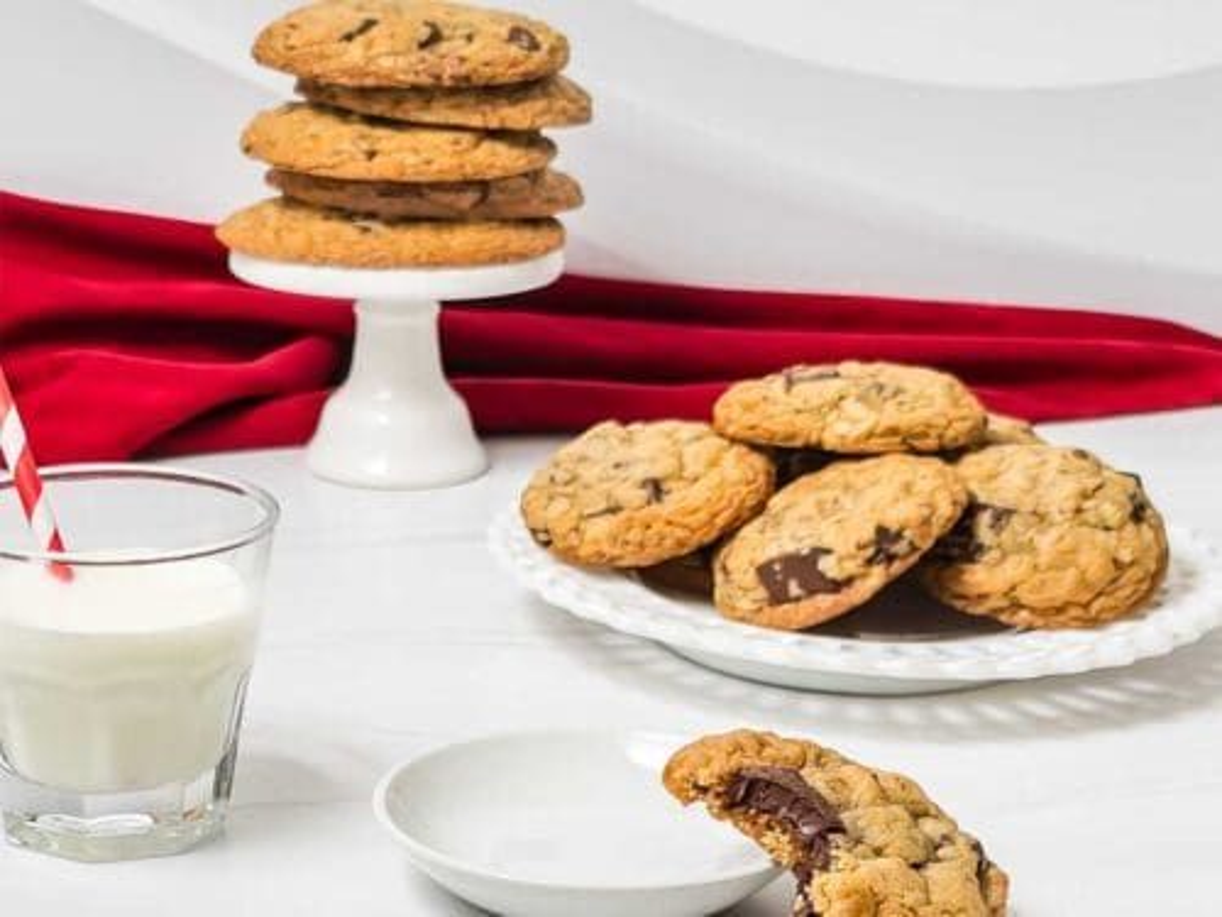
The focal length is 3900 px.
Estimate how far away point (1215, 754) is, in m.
0.93
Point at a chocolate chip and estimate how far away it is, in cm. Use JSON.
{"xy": [788, 808], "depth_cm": 79.2}
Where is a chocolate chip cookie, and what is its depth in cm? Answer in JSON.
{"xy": [382, 238], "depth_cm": 110.2}
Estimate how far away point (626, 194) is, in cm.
130.1
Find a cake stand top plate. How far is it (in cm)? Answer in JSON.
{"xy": [399, 279], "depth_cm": 110.5}
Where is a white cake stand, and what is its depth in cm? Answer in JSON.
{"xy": [397, 370], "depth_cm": 115.5}
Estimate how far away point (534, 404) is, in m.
1.21
